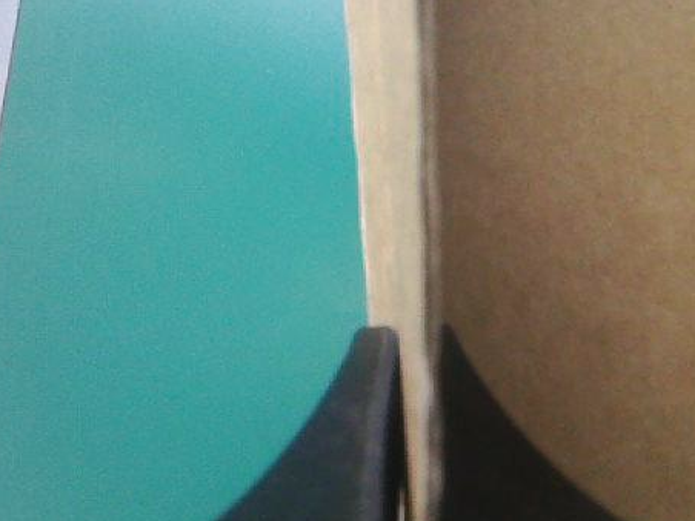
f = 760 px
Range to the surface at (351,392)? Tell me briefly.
Looks like 0.096 meters.
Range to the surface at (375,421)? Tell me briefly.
Looks like 0.090 meters.
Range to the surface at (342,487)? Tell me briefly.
Looks like 0.077 meters.
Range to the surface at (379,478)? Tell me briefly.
Looks like 0.082 meters.
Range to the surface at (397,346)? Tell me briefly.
Looks like 0.110 meters.
